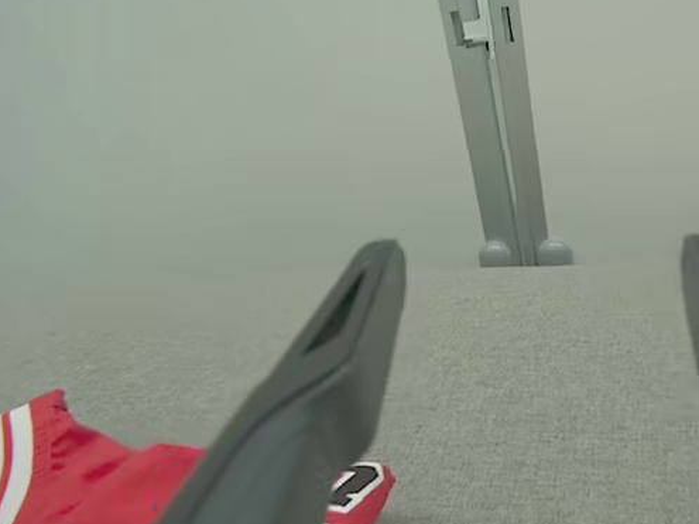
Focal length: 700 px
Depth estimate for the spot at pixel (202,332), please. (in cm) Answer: 50 cm from the camera.
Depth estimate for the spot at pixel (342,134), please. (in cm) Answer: 81 cm from the camera.
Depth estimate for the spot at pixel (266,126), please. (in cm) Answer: 84 cm from the camera.
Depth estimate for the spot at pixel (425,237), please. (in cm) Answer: 83 cm from the camera.
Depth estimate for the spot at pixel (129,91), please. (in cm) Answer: 89 cm from the camera.
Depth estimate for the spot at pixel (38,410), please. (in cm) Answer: 37 cm from the camera.
